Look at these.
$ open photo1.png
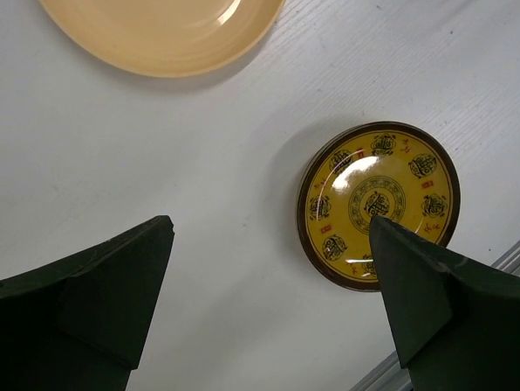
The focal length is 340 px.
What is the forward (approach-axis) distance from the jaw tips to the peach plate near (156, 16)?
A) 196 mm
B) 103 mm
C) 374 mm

A) 196 mm

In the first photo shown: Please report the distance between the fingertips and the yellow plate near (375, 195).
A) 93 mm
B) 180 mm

B) 180 mm

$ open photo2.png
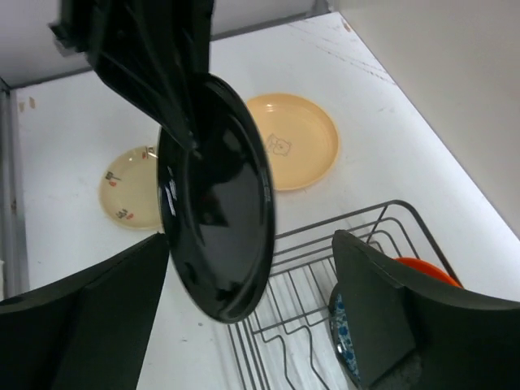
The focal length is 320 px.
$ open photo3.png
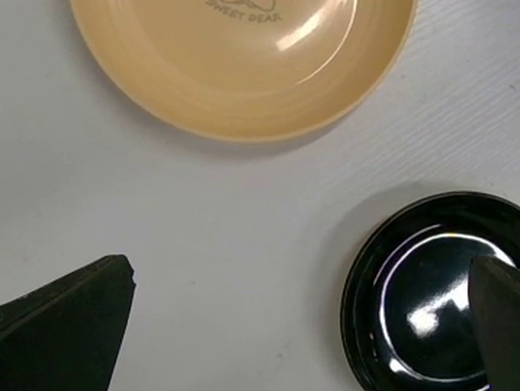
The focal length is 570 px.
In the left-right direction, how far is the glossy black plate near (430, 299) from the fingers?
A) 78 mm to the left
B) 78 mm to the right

B) 78 mm to the right

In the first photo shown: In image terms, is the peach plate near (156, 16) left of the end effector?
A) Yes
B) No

A) Yes

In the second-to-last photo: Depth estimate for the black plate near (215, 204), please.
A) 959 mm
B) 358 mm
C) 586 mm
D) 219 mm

D) 219 mm

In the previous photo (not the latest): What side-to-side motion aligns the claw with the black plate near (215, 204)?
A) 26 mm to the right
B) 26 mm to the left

B) 26 mm to the left

